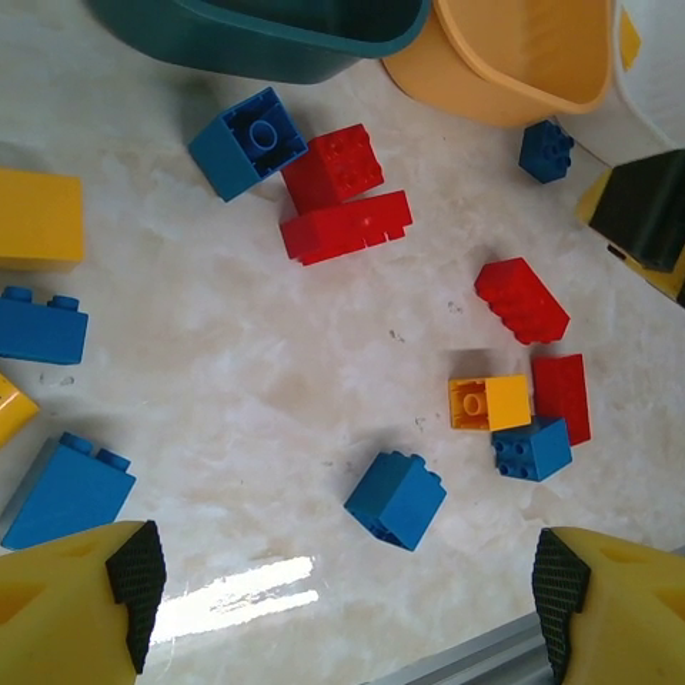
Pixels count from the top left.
**Which way should the gripper move sideways to get away from the blue lego at (254, 139), left or right?
A. right
B. left**
A.

**Which way along the image's horizontal axis does the red lego at (517, 296) need to go to meet the yellow brick at (16, 220)? Choose left or right.
A. left
B. right**
A.

**Please state whether the blue lego at (254, 139) is down or up from the red lego at (517, 296) in the image frame.
A. up
B. down**
A.

**Thinking about the red lego at (517, 296), would the yellow brick at (16, 220) need to go farther away from the camera or closer to the camera to end up in the same spot?
A. closer
B. farther**
B.

